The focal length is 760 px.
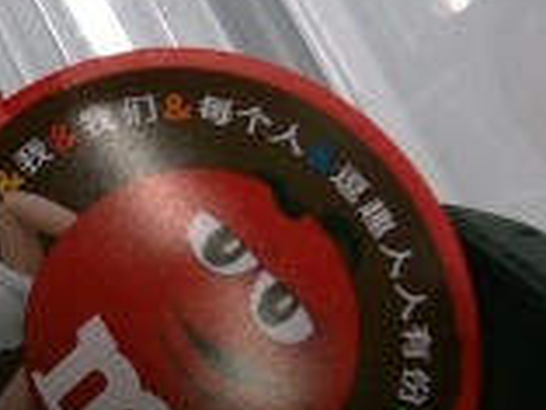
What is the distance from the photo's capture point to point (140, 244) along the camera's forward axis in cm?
7.0

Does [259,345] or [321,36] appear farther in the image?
[321,36]

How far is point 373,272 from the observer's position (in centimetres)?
7.5

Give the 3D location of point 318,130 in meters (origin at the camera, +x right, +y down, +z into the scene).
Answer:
(0.004, -0.007, 0.076)

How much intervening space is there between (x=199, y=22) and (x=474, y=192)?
0.229 feet

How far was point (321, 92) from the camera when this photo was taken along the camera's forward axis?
77mm

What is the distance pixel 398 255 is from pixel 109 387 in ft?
0.10

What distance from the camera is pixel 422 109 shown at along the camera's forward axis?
17.7 centimetres

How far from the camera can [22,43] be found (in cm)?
15.7

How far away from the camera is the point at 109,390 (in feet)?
0.22

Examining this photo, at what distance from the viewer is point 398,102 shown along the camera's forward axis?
17.6 centimetres

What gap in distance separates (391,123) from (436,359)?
0.10 metres

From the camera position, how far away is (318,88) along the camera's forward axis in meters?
0.08

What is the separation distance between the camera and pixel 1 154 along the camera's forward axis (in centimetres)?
6.9

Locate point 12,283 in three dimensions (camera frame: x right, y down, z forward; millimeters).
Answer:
(-24, 7, 67)

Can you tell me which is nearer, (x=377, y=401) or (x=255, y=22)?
(x=377, y=401)

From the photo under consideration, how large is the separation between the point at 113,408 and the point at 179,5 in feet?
0.39

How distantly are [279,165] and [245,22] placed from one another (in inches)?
4.05

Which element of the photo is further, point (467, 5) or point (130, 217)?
point (467, 5)

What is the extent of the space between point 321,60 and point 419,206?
0.330ft

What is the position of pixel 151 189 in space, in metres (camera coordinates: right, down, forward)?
(-0.011, -0.001, 0.071)
